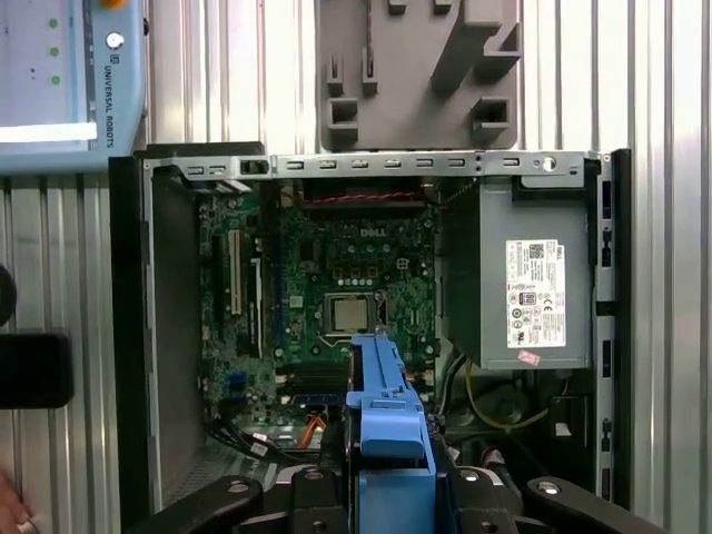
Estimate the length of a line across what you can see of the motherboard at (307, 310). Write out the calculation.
True span ≈ 24.3 cm
Endpoints: (203, 310), (436, 310)
Span in pixels = 436 - 203 = 233 px
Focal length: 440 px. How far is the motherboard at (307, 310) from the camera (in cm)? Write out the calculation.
Depth = focal length · true span / span in pixels = 440 · 24.3 / 233 = 45.9 cm
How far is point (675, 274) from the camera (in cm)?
47.1
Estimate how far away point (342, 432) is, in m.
0.145
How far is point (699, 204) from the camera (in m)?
0.469
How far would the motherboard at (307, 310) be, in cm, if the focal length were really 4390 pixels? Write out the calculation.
Depth = focal length · true span / span in pixels = 4390 · 24.3 / 233 = 457.8 cm
